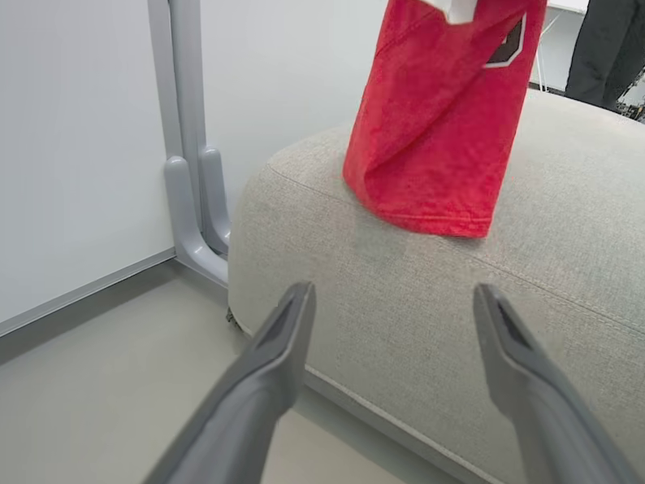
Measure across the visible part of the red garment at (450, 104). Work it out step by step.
Physical span ≈ 13.2 cm
Opposite edges: (367, 82), (517, 123)
Span in pixels = √((517 − 367)² + (123 − 82)²) = 156 px
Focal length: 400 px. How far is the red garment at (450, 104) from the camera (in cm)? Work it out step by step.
Distance from the camera = focal length × physical span ÷ span in pixels = 400 × 13.2 ÷ 156 = 33.8 cm
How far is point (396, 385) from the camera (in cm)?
41.5
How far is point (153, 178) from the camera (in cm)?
59.8
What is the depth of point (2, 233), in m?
0.451
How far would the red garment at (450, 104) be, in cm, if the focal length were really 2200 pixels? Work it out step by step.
Distance from the camera = focal length × physical span ÷ span in pixels = 2200 × 13.2 ÷ 156 = 186.2 cm
